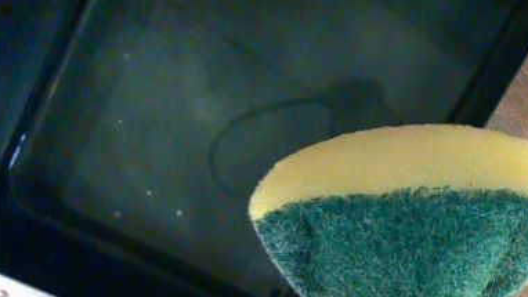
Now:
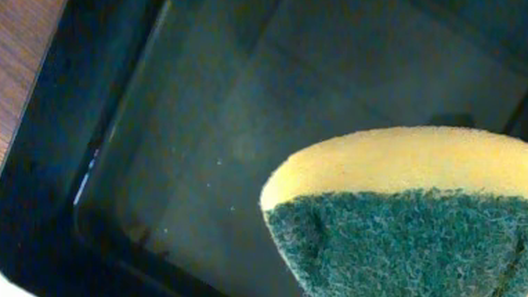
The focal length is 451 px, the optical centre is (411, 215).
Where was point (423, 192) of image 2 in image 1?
moved
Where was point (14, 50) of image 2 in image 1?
out of view
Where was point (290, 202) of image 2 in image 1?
moved
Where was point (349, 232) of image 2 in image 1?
moved
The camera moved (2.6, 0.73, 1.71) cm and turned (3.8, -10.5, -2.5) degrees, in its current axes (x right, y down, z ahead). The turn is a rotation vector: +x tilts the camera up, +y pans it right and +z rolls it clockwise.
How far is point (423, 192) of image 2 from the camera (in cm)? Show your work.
In image 1: it moved, so can't triangulate
Depth ≈ 6.7 cm
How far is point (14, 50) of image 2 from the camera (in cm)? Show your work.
In image 1: out of view, so can't triangulate
Depth ≈ 22.2 cm
